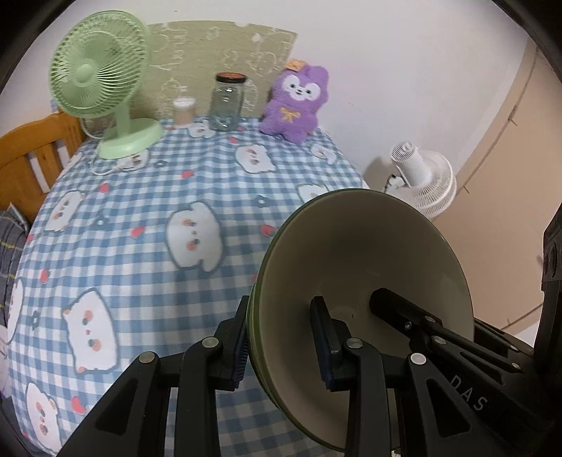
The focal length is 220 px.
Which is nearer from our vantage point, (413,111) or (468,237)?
(413,111)

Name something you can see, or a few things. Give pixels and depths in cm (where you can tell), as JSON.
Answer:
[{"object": "purple plush toy", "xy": [299, 102], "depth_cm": 42.1}, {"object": "glass jar", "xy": [227, 102]}, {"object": "green fan", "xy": [102, 77]}, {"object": "counter", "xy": [148, 225], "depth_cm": 26.0}]

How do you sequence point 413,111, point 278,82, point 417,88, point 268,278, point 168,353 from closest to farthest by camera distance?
point 268,278
point 168,353
point 278,82
point 417,88
point 413,111

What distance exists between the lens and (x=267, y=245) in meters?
0.292

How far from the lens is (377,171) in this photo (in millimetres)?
822

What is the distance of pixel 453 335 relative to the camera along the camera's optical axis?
74 mm

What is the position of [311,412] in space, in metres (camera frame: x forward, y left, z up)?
(0.069, -0.012, -0.069)

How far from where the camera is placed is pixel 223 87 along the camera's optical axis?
360 millimetres

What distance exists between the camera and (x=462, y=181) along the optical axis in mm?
834

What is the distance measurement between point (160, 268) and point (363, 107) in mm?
704

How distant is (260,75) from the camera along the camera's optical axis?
0.427 meters

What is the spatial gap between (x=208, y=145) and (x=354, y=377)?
46.7 centimetres

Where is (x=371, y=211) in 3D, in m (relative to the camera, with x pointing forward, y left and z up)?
(0.117, -0.051, 0.020)

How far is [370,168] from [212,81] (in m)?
0.675

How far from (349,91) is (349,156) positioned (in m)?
0.267

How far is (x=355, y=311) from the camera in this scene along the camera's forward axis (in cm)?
13.6

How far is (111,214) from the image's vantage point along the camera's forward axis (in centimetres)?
25.2

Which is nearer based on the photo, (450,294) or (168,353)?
(450,294)
